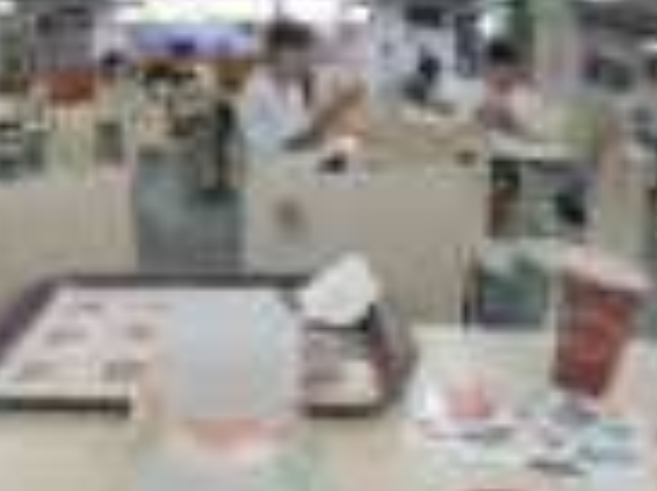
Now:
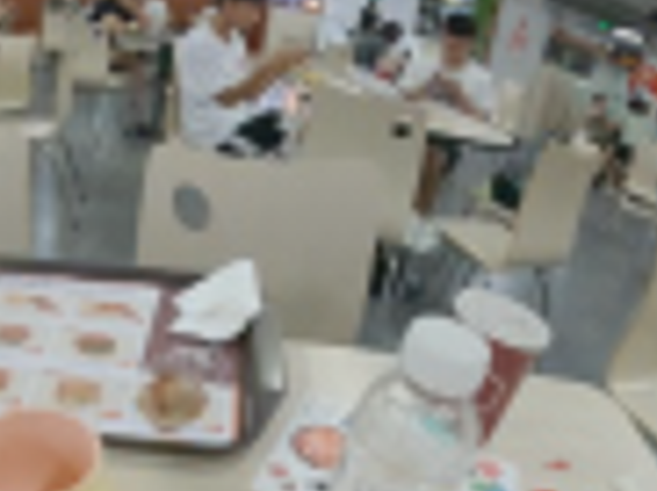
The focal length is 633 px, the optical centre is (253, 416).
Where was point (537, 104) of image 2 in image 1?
[585, 125]
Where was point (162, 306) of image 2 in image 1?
[283, 302]
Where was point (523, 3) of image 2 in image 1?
[555, 27]
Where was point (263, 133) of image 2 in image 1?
hidden
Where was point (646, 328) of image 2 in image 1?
out of view
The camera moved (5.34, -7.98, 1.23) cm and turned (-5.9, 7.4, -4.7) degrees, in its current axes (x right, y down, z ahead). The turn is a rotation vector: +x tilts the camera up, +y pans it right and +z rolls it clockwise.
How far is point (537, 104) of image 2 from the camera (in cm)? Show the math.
In image 1: (585, 125)
Lens distortion: too large to triangulate
Depth by eye ≈ 515.7 cm
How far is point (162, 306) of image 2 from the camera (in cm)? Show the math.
In image 1: (283, 302)
Lens distortion: small
Corrected for the turn = (283, 302) rotated by (5.9, -7.4, 4.7) degrees = (213, 233)
Shift in y = 233 − 306 = -73 px
Pixels from centre = 233 − 416 = -183 px
Depth = (focal length × move down − pixels from centre × move ahead) / shift = (633 × (-7.98) − (-183) × 1.23) / (-73) = (-5051.34 − (-225.09)) / (-73) = -4826.25 / (-73) = 66.1 cm
